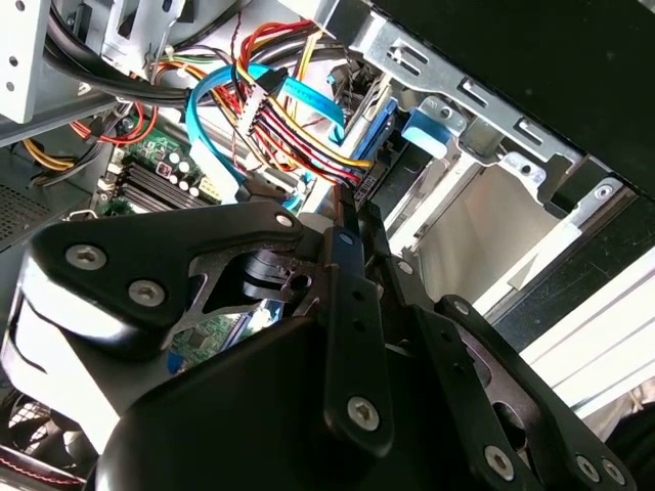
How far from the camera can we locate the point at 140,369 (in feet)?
0.224

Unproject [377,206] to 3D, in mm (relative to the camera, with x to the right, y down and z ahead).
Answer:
(20, -15, 162)

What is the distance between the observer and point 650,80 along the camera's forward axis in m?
0.111

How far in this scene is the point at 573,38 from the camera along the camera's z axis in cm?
10.8

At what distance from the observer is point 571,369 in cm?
38.7

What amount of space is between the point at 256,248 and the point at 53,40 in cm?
16.1

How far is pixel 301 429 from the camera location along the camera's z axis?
0.215ft

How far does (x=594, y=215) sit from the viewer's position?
0.137 m

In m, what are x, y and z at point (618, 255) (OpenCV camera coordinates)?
(0.100, 0.004, 0.137)

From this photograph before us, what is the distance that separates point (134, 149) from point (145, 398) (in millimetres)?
301

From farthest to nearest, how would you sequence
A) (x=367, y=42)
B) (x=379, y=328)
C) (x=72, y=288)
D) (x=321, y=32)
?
(x=321, y=32), (x=367, y=42), (x=379, y=328), (x=72, y=288)

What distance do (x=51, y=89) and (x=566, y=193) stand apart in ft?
0.828

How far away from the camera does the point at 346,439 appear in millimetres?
59

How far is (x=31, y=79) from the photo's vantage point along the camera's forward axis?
0.149 m

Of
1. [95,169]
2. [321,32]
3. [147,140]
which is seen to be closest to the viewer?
[321,32]

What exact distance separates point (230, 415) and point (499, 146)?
0.424ft

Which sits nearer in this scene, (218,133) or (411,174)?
(411,174)

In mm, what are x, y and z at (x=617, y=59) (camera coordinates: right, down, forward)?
(80, -50, 110)

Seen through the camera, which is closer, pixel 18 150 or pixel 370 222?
pixel 370 222

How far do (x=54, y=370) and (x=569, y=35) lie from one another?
0.471 feet

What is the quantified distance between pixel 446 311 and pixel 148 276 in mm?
81

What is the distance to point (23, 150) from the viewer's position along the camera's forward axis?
34.0 cm

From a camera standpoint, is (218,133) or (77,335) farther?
(218,133)
